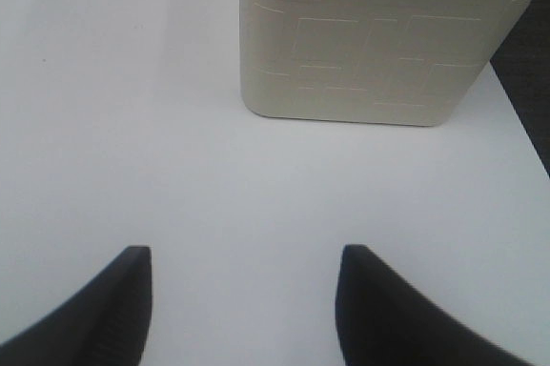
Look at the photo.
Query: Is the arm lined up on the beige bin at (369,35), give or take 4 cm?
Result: No
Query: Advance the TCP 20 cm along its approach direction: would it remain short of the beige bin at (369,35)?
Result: Yes
